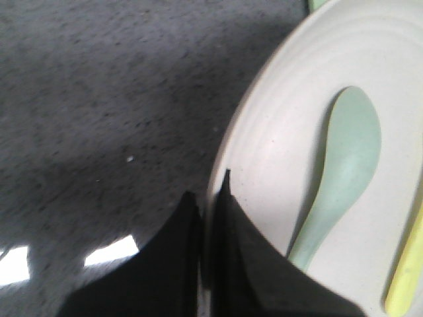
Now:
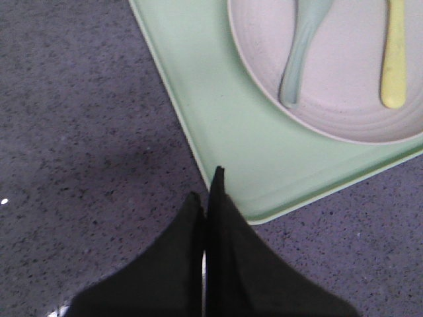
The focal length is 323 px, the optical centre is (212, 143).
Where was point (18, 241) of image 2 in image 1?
[141, 123]
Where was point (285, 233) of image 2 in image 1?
hidden
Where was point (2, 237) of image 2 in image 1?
[128, 114]
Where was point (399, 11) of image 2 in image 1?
out of view
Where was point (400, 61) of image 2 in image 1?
out of view
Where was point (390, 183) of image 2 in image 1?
out of view
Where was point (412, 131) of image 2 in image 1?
out of view
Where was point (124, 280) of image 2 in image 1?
on the gripper
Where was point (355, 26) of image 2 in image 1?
out of view
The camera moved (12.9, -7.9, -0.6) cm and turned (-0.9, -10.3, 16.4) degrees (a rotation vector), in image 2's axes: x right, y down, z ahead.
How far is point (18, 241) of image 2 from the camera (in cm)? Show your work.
In image 1: (141, 123)
Lens distortion: small
With the camera's turn undone = (141, 123) rotated by (0.9, 10.3, -16.4) degrees = (196, 131)
Disparity in x = 196 - 18 = 178 px
Pixels from centre = 196 - 212 = -16 px
Depth = (focal length * move right - pixels from centre * move ahead) / disparity = (323 * 12.9 - (-16) * (-0.6)) / 178 = (4166.7 - 9.6) / 178 = 4157.1 / 178 = 23.4 cm
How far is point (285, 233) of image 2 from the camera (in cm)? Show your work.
In image 1: hidden, so can't triangulate
Depth by eye: about 26.7 cm
